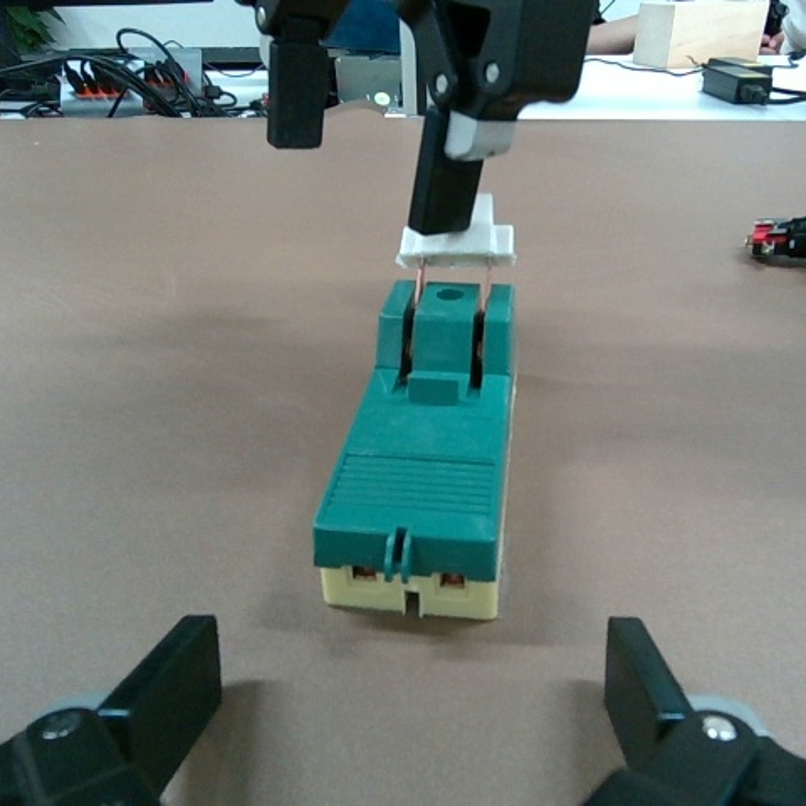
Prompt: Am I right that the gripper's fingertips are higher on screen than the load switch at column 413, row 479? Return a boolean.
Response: false

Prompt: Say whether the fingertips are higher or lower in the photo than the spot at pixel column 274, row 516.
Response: lower

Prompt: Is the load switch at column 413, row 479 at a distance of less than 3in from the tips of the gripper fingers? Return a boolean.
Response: true

